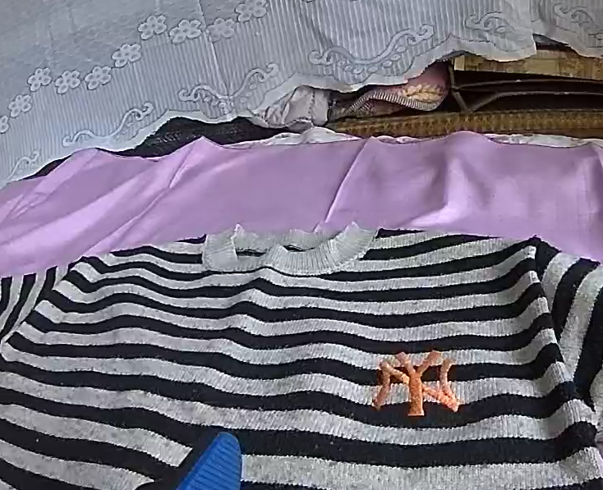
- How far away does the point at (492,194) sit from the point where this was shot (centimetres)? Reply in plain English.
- From the viewpoint of this photo, the point at (492,194) is 41.8 cm away.
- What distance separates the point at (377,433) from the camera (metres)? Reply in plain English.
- In this image, the depth of the point at (377,433) is roughly 0.209 m.
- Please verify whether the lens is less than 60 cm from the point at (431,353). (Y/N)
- Y
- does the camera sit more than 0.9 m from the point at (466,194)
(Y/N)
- N
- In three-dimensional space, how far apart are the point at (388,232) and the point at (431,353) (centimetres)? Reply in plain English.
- The real-world distance between the point at (388,232) and the point at (431,353) is approximately 15.4 cm.
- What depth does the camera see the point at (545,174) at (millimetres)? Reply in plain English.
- The distance from the camera to the point at (545,174) is 420 mm.
